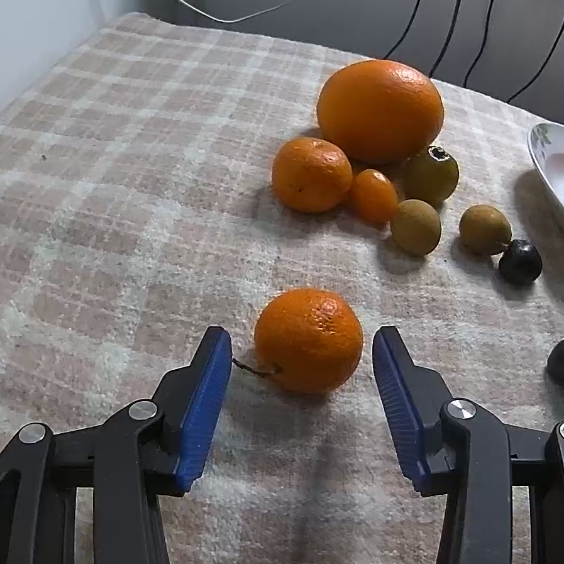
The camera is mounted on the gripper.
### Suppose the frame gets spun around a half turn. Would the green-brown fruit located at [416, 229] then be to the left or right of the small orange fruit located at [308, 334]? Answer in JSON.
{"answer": "left"}

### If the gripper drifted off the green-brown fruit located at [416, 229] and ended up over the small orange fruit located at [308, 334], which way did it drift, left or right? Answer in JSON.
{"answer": "left"}

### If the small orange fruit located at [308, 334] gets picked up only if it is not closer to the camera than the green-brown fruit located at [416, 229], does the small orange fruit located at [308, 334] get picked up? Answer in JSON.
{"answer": "no"}

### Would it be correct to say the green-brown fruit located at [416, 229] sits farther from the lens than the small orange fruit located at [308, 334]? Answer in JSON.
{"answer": "yes"}

